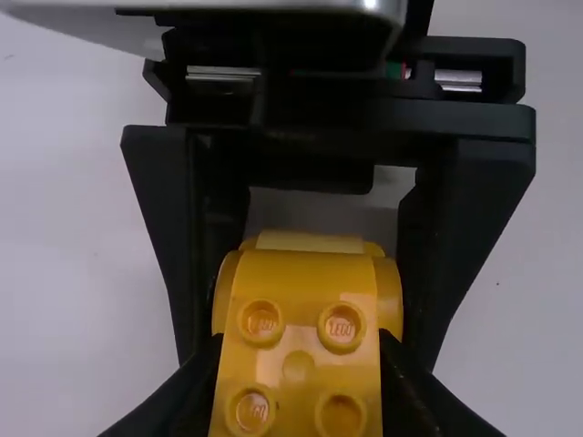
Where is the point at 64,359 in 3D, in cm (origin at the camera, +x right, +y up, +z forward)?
(-8.5, -4.9, 12.7)

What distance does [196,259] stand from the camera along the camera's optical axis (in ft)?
0.323

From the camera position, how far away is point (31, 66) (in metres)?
0.209

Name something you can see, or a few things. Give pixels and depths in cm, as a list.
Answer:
- studded yellow assembly [301,365]: 7.8 cm

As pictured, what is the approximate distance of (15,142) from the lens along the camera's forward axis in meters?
0.179

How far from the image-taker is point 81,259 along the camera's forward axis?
0.146 meters

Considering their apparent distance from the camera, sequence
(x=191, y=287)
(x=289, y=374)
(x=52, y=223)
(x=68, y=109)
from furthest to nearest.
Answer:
(x=68, y=109) > (x=52, y=223) > (x=191, y=287) > (x=289, y=374)

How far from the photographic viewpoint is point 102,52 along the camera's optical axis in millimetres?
215

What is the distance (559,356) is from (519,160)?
0.290 ft

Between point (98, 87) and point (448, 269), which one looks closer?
point (448, 269)

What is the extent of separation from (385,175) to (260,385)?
11.8 cm

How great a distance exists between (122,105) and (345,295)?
0.566 feet

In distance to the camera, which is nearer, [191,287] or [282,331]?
[282,331]

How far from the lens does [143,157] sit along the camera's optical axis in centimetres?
9.1

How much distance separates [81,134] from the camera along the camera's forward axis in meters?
0.182

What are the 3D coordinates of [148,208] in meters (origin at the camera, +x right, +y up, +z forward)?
(-0.040, 0.004, 0.094)

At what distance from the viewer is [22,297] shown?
5.45 inches

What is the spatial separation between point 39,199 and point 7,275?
3.7cm
